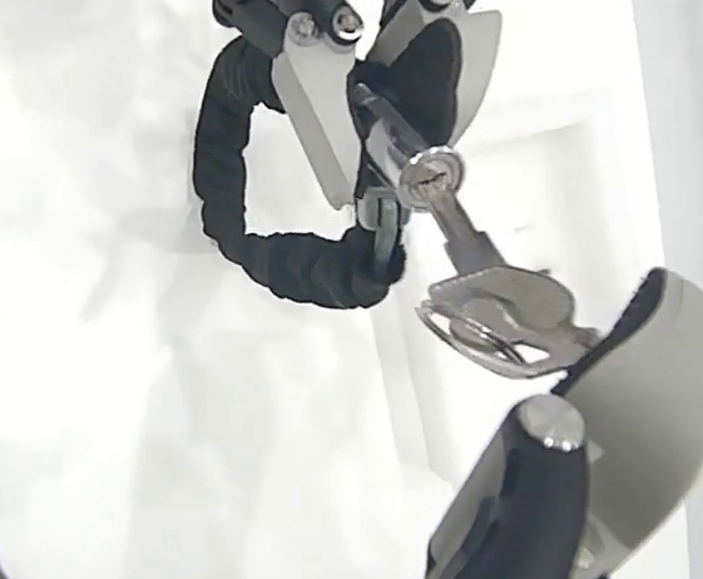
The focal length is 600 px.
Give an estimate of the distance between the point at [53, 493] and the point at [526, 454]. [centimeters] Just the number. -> 40.7
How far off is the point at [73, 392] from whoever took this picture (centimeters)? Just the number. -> 39.2
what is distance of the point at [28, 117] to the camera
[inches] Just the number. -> 14.2
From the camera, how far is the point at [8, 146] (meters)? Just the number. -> 0.359
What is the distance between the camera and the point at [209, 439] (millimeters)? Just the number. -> 426
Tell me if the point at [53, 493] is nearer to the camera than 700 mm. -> Yes.
